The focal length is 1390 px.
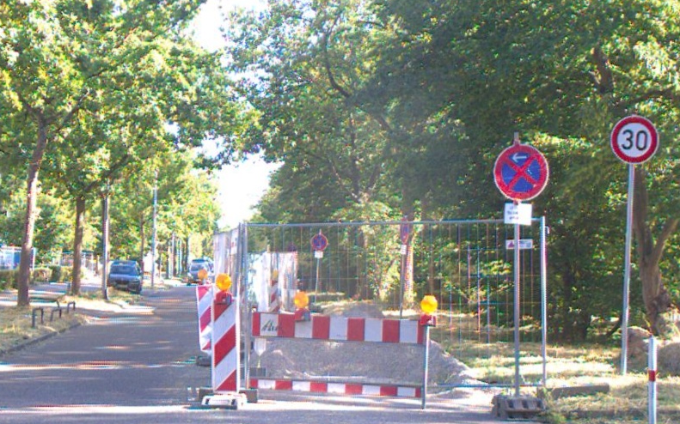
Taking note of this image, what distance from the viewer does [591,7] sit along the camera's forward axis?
22.7 metres

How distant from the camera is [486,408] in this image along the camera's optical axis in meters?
16.2

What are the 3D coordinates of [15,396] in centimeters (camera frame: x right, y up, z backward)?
(-397, -216, -1666)

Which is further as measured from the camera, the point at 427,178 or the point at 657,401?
the point at 427,178

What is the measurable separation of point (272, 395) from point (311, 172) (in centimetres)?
5276

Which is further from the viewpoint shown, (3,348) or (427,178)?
(427,178)

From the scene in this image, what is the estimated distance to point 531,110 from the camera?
2769cm

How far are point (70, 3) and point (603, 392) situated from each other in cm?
1331

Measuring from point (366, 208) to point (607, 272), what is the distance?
25544mm

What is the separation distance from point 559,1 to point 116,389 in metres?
10.5

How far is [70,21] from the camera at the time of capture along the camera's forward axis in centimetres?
2453

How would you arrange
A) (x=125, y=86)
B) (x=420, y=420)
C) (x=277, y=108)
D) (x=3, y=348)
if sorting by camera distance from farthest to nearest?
(x=277, y=108), (x=125, y=86), (x=3, y=348), (x=420, y=420)

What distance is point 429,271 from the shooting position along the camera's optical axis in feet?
163

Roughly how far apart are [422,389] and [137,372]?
15.2 ft

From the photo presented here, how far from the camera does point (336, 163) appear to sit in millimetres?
61661

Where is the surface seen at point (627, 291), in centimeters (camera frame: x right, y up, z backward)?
(546, -146, -2734)

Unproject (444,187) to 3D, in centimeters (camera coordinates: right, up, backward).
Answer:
(223, 49, -3064)

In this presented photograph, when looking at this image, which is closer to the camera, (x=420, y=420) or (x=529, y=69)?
(x=420, y=420)

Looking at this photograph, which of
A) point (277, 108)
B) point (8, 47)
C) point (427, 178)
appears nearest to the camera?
point (8, 47)

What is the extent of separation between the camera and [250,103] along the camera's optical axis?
56.3 m

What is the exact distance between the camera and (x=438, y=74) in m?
23.3

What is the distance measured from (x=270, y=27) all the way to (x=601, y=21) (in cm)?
3215

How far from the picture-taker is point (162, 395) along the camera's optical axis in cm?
1669
